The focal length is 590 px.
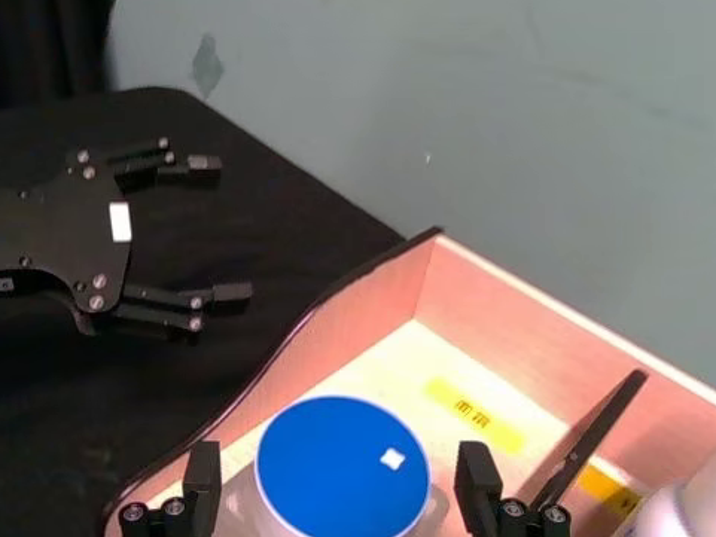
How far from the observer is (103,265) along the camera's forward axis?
24.6 centimetres

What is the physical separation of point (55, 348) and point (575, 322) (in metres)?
0.314

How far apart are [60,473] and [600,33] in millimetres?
405

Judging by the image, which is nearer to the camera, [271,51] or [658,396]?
[658,396]

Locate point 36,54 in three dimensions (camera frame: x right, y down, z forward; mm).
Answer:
(-451, -301, 788)

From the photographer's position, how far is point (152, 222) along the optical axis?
0.500m

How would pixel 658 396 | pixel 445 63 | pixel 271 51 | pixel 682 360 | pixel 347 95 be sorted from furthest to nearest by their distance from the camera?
pixel 271 51 > pixel 347 95 > pixel 445 63 > pixel 682 360 > pixel 658 396

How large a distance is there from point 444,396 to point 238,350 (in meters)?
0.169

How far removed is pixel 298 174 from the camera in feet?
1.992

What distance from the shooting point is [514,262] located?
1.541 ft

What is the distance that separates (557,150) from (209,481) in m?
0.348

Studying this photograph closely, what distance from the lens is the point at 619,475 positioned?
0.210 m

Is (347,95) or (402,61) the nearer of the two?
(402,61)

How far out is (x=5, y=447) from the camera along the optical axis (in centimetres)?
30.9

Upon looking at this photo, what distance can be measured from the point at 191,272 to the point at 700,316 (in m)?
0.354

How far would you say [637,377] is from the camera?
0.239 metres

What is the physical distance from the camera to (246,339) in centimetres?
40.6

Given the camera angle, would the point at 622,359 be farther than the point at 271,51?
No

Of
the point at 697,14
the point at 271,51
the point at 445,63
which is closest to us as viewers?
the point at 697,14

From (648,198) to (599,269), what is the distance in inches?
2.42

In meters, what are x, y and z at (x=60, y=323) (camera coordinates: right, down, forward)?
(-0.205, 0.038, 0.388)

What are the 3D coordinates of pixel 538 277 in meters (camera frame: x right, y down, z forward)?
(0.136, 0.007, 0.458)

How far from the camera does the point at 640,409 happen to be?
25.0 cm
